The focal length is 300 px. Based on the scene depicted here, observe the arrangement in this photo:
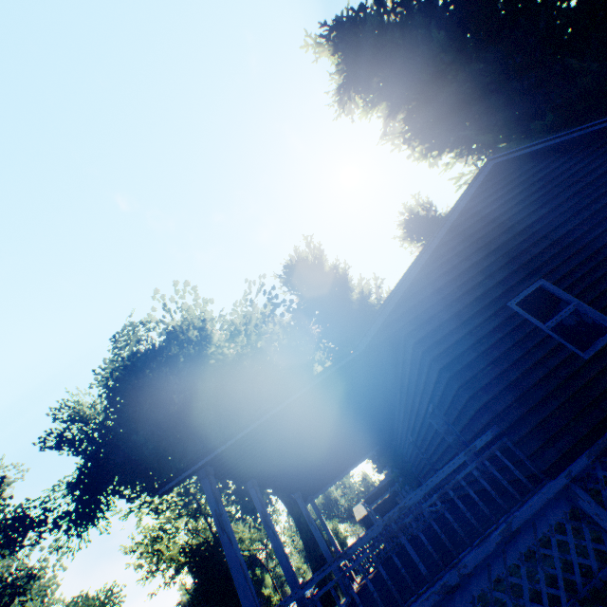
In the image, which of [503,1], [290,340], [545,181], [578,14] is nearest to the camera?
[545,181]

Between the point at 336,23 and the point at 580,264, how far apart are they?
20.8 m

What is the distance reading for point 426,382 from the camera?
7020 millimetres

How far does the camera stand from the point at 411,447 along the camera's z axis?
13.0 meters

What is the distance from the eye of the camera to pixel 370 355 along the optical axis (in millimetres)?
6746

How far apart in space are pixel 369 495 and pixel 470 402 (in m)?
33.3

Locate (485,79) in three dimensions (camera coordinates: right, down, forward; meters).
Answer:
(7.67, -9.48, 12.82)

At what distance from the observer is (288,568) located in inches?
265

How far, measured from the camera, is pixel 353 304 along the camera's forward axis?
19.4 meters

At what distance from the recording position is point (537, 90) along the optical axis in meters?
12.3

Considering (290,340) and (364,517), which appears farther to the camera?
(364,517)

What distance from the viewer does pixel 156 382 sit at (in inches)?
907

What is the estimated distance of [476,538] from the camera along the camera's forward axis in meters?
5.35

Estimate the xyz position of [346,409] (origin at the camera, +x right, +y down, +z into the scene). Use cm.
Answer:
(119, 292, 838)

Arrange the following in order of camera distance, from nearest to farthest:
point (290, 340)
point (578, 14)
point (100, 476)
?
point (578, 14) → point (290, 340) → point (100, 476)

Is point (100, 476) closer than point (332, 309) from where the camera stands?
No

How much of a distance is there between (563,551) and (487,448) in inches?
76.8

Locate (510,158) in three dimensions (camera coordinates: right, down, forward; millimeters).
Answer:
(5585, -3898, 8180)

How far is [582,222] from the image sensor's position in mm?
7121

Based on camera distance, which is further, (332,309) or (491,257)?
(332,309)

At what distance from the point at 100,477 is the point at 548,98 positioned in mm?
39115

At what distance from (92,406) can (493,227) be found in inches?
1390

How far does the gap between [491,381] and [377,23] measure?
21.5 metres
